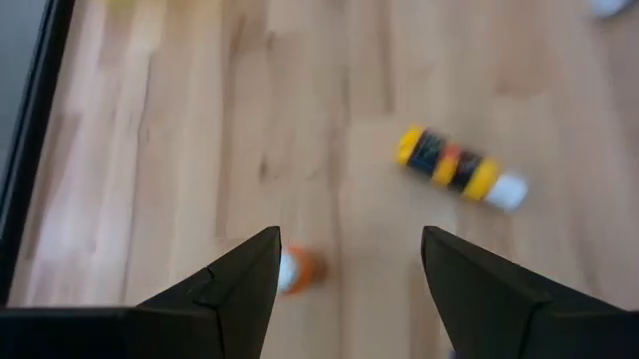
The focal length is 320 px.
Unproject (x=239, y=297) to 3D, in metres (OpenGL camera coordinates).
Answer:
(-0.017, -0.025, -0.069)

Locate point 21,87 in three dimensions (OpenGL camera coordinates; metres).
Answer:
(-0.370, 0.114, -0.403)

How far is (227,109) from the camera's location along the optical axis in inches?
13.43

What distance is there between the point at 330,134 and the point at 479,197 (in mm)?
141

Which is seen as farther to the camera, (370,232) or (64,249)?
(64,249)

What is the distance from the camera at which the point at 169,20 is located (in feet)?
1.276

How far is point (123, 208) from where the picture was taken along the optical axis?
337 mm

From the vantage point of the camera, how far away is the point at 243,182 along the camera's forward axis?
1.039 feet

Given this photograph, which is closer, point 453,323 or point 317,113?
point 453,323

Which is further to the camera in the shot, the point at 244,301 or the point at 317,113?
the point at 317,113

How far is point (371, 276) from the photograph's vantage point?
0.272 metres

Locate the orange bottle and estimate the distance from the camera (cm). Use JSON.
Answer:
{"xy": [298, 269], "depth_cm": 20.6}

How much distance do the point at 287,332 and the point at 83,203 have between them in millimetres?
262

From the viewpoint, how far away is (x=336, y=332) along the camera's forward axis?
0.873ft

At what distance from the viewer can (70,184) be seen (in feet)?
1.176

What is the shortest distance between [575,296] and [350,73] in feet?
0.956

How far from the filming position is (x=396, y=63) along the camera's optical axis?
31.5 centimetres

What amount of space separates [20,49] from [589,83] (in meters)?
0.648
